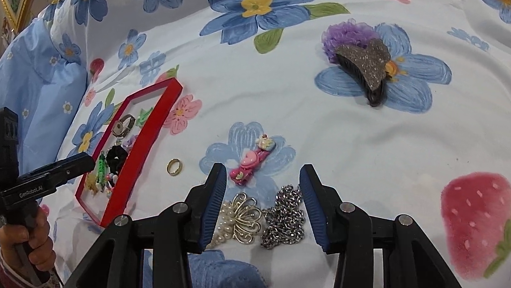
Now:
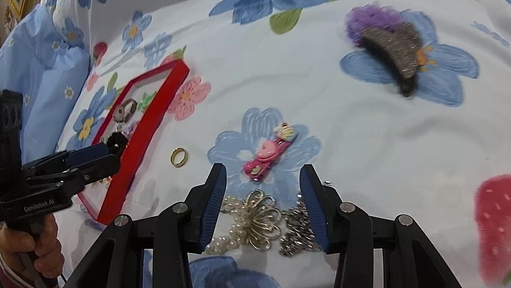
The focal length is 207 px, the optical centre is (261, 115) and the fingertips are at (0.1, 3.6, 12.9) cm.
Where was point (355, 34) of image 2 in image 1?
[330, 51]
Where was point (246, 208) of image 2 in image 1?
[232, 208]
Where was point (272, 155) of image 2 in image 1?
[253, 163]
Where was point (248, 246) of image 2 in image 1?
[234, 240]
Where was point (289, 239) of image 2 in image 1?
[269, 234]
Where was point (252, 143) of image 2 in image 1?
[237, 153]
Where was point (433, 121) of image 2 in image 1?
[401, 127]
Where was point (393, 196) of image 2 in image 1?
[362, 197]
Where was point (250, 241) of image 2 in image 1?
[235, 236]
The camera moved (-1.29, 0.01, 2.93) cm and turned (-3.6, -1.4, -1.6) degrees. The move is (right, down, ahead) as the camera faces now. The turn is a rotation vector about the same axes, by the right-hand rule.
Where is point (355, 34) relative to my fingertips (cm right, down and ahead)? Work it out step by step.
Match in image 1: (330, 51)
Lens distortion: too large to triangulate
Depth by eye: about 22.3 cm
Right of the camera: about 11.6 cm
Down from the camera: about -10.0 cm
From the fingertips = (right, down, depth) - fingertips = (11.6, -10.0, 22.3) - (0.1, 3.6, 12.9) = (11.5, -13.6, 9.4) cm
Is that point where the fingertips would close? no
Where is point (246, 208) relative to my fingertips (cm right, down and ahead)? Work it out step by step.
Match in image 1: (232, 208)
Lens distortion: too large to triangulate
Depth by eye: about 15.6 cm
Right of the camera: about -1.2 cm
Down from the camera: about 7.6 cm
From the fingertips = (right, down, depth) - fingertips = (-1.2, 7.6, 15.6) - (0.1, 3.6, 12.9) = (-1.3, 4.0, 2.7) cm
Is that point where the fingertips would close? no
